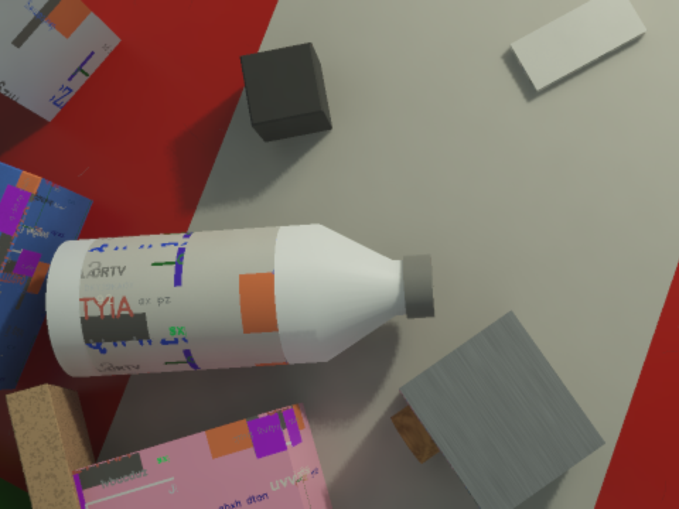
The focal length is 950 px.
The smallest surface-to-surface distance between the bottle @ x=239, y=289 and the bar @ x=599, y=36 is 105 millimeters.
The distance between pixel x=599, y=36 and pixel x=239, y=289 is 224 millimeters.
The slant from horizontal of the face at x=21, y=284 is 90°.
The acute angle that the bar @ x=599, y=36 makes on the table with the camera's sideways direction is 28°.
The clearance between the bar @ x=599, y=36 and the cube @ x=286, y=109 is 98 millimeters.
